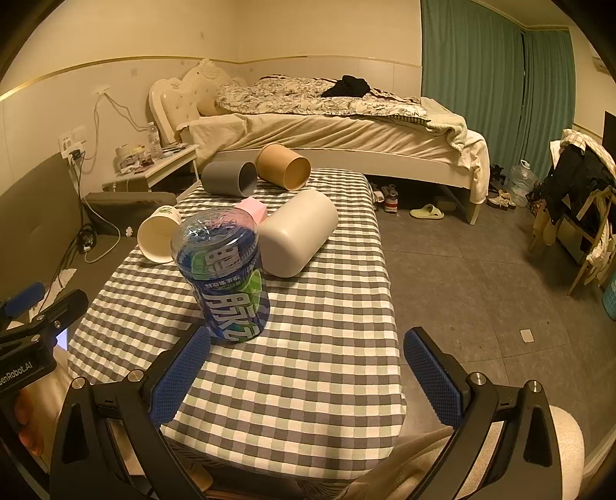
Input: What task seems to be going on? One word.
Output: Grasping
Input: Depth reading at point 146,109? Answer in centimetres. Digits only.
Output: 102.2
Input: Is point 195,198 at less than 20 centimetres from the camera? Write 1 for yes and 0 for no.
Output: 0
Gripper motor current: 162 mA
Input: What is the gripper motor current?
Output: 162 mA
Input: How far does the camera sit from the white paper cup at 158,235? Answer in centimetres. Digits only.
Output: 28.3
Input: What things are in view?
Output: Cups, blue plastic container, checkered tablecloth, bed, nightstand, curtains, chair, slippers, gripper
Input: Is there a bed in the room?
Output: Yes, there is a bed at the back of the room.
